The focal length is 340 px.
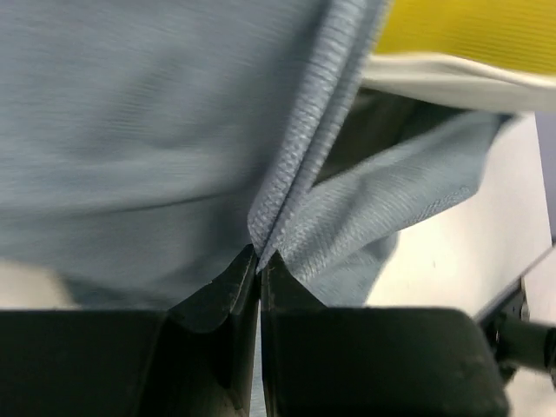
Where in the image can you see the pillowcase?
[295,174]

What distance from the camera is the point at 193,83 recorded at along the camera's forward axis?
0.15m

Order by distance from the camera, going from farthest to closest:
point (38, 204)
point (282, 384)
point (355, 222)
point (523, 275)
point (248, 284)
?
1. point (523, 275)
2. point (355, 222)
3. point (38, 204)
4. point (248, 284)
5. point (282, 384)

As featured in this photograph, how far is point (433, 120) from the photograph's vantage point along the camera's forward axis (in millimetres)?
249

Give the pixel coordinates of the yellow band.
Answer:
(469,30)

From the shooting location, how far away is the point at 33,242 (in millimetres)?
141

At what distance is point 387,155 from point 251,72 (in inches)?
4.67

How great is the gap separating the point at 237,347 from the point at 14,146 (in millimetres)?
130

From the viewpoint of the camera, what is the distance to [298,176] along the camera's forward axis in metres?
0.14

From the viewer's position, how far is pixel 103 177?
0.490 feet

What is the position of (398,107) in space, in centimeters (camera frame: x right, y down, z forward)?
(8.3, -7.6, 23.1)

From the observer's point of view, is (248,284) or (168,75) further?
(168,75)

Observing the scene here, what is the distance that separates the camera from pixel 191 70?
0.15 meters

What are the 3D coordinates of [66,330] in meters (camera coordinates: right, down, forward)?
(-0.020, 0.011, 0.033)

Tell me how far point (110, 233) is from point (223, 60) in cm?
9.4

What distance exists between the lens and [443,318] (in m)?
0.03

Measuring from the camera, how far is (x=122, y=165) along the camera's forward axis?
0.497 feet

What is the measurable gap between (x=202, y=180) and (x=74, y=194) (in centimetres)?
5.6

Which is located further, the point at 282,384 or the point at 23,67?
the point at 23,67
